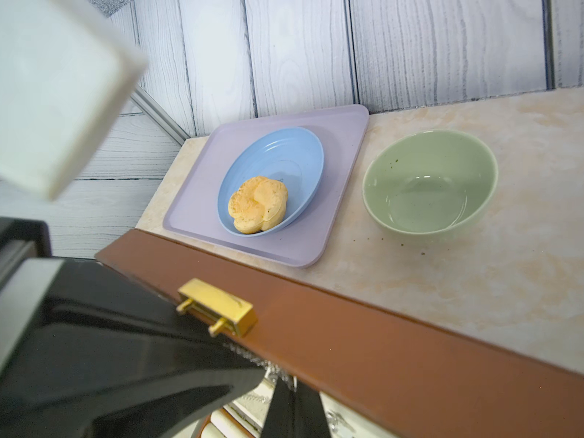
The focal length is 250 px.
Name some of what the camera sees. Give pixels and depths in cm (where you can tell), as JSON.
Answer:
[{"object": "pastry", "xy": [258, 205], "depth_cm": 34.4}, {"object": "silvery jewelry chain", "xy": [273, 368]}, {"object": "green bowl", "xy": [429, 182], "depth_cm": 27.5}, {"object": "gold clasp", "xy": [219, 305], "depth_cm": 7.4}, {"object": "blue plate", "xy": [285, 159], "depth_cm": 41.3}, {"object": "lilac tray", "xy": [277, 243], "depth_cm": 34.4}]

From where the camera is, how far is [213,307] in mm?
74

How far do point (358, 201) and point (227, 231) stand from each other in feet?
0.705

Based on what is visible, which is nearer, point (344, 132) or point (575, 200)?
point (575, 200)

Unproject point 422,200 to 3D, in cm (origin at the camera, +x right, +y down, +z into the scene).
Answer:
(14.5, -1.9, 27.4)

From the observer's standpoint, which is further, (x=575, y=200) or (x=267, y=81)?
(x=267, y=81)

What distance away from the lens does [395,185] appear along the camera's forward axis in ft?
0.947

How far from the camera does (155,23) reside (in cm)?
44.1

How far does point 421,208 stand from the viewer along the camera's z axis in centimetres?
27.1

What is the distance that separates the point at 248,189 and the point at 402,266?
8.93 inches

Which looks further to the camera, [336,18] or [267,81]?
[267,81]

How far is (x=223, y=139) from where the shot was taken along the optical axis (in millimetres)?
544

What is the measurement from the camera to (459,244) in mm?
248

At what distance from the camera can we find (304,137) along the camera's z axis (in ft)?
1.303

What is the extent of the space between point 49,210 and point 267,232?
490 mm

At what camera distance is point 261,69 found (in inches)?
16.70

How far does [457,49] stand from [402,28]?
0.223 feet

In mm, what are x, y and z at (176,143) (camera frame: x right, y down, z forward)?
(-308, -186, 662)
